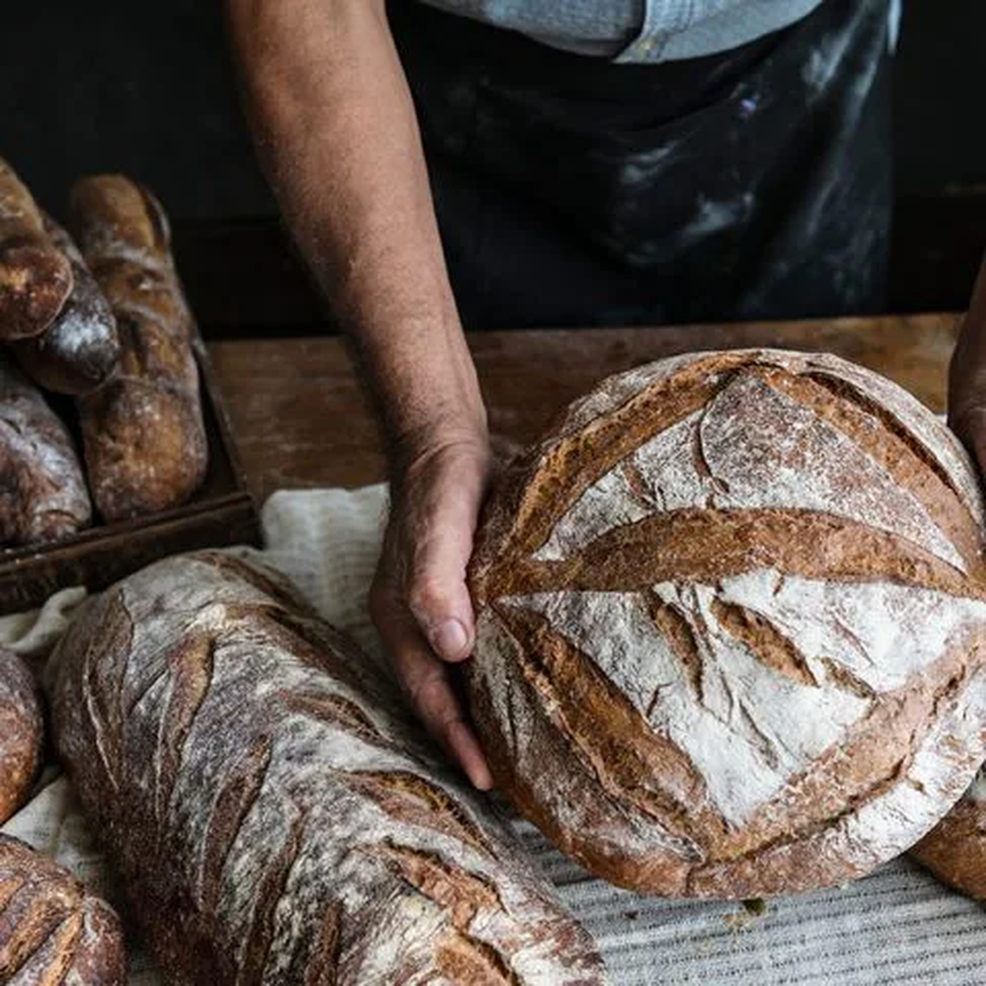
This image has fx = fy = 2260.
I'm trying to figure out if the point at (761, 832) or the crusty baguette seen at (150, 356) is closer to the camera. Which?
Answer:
The point at (761, 832).
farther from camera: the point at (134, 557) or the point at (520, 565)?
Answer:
The point at (134, 557).
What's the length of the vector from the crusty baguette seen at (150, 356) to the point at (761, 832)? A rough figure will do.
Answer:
2 feet.
